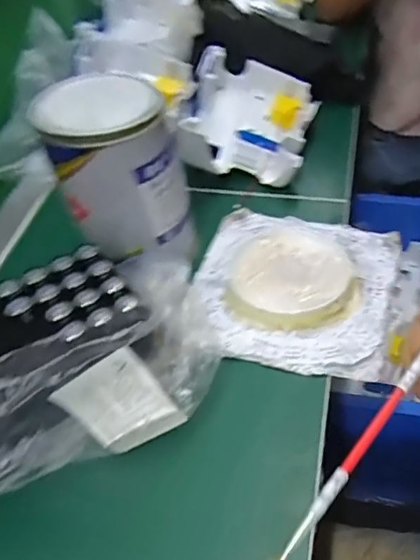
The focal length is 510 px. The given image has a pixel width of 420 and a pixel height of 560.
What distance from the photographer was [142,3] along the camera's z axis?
0.932 m

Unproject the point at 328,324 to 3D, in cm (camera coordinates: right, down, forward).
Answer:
(11.0, 4.2, 45.8)

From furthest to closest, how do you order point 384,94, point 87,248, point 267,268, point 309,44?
point 384,94 → point 309,44 → point 267,268 → point 87,248

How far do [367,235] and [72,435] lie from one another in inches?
13.80

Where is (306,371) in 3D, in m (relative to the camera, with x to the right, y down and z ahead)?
(0.084, 0.080, 0.425)

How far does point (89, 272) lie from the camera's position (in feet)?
1.403

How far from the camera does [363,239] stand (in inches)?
21.13

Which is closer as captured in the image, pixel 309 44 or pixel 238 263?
pixel 238 263

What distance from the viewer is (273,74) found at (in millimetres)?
709

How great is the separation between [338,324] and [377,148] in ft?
1.996

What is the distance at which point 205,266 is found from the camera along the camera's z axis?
53.7 cm

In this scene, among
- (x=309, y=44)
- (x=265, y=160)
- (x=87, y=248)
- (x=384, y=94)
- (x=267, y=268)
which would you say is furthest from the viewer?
(x=384, y=94)

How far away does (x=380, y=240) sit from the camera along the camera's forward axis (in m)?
0.528

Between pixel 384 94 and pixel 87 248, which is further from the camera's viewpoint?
pixel 384 94

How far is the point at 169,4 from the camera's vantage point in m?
0.945

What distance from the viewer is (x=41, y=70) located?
73.0 centimetres

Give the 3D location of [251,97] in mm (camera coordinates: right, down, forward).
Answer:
(63, -229, 717)

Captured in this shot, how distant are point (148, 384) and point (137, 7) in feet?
2.398

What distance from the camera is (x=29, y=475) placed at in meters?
0.388

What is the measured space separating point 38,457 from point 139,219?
0.221m

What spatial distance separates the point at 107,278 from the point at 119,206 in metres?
0.088

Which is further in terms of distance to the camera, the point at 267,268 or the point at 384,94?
the point at 384,94

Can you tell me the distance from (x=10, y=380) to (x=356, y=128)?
558 millimetres
